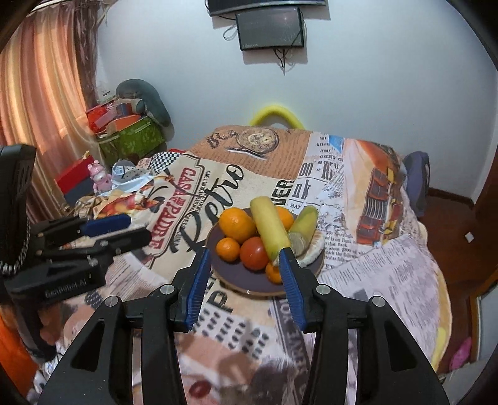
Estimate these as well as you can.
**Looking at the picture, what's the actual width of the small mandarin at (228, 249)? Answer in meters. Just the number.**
0.04

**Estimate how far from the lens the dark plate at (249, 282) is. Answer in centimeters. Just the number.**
26

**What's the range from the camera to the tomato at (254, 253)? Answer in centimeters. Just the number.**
26

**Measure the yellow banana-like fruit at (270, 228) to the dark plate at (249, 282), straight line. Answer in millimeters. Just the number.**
82

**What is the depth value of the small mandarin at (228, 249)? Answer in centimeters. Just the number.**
28

